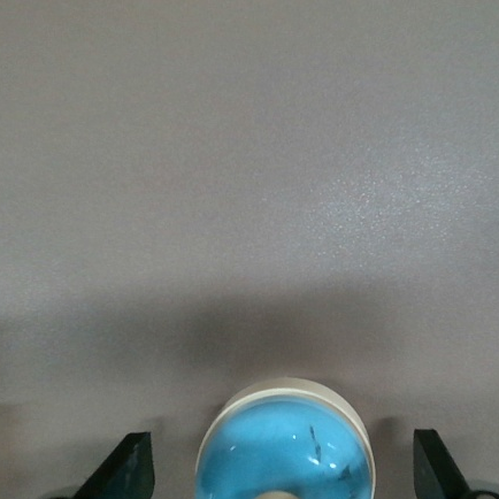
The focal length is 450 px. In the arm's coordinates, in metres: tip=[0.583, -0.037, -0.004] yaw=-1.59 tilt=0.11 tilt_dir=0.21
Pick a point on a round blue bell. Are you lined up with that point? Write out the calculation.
Round blue bell: pixel (286, 473)
Going straight down, the gripper lands at: (282, 439)
Error right in the image ≈ 0.004 m
Error up in the image ≈ 0.002 m
Image right, in the arm's axes = (cos(yaw), sin(yaw)) = (cos(-1.59), sin(-1.59)) = (-0.019, -1.000)
Image up, in the arm's axes = (-sin(yaw), cos(yaw)) = (1.000, -0.019)
Move = error right × image right + error up × image up = 0.004 × (-0.019, -1.000) + 0.002 × (1.000, -0.019) = (0.002, -0.004) m
Target = tip + move = (0.583, -0.037) + (0.002, -0.004) = (0.585, -0.041) m
Distance to move = √(0.002² + (-0.004)²) = 0.004 m
Lined up (within 0.02 m)? 0.004 < 0.02, so yes
